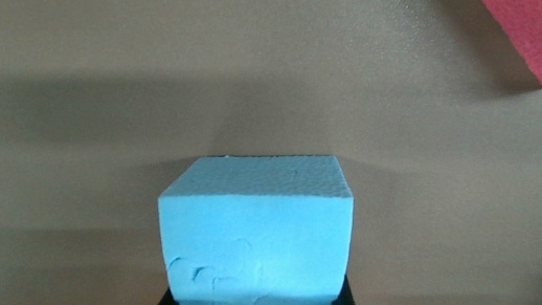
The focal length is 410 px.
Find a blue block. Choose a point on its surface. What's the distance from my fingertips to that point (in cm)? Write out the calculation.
Where the fingertips would meet: pixel (261, 285), depth ≈ 16.4 cm
Blue block: pixel (256, 227), depth ≈ 12.1 cm
Forward = object depth − fingertip depth = 12.1 − 16.4 = -4.3 cm
Right of the fingertips ≈ 0.2 cm
Down from the fingertips ≈ -3.3 cm
Straight-line distance = √(forward² + right² + down²) = √((-4.3)² + 0.2² + (-3.3)²) = 5.4 cm
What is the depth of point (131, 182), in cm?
18.8
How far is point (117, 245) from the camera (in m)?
0.195
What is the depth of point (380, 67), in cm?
17.2
